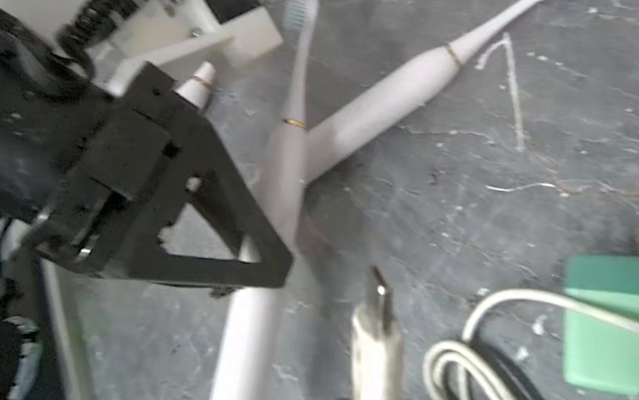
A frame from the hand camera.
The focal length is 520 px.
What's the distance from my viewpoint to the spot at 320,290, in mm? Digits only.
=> 297
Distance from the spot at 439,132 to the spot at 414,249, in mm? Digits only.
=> 62
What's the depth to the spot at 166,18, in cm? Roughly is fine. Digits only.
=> 24
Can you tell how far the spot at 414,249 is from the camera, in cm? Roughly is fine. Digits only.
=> 27
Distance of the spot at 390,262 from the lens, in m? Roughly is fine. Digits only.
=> 0.28
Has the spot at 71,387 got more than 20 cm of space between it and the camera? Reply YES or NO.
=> YES
